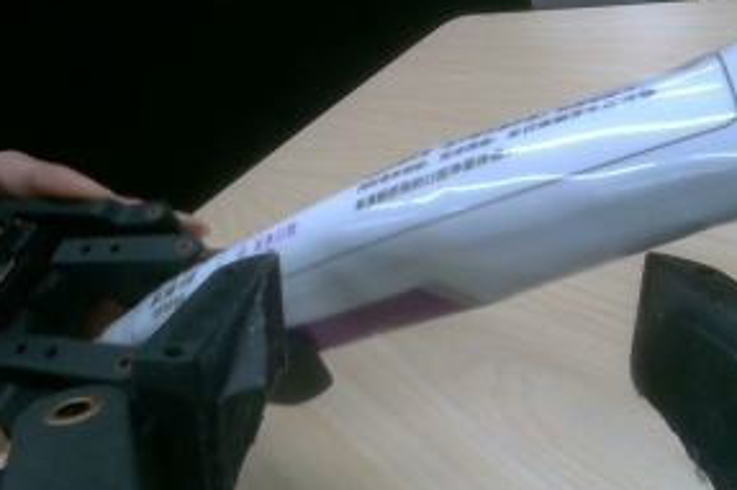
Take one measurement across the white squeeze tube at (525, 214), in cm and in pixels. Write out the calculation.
True span: about 3.0 cm
Endpoints: (494, 129), (550, 281)
Span in pixels = sqrt((550 - 494)^2 + (281 - 129)^2) = 162 px
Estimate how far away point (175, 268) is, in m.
0.16
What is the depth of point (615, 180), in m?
0.09
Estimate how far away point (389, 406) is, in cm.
25.2
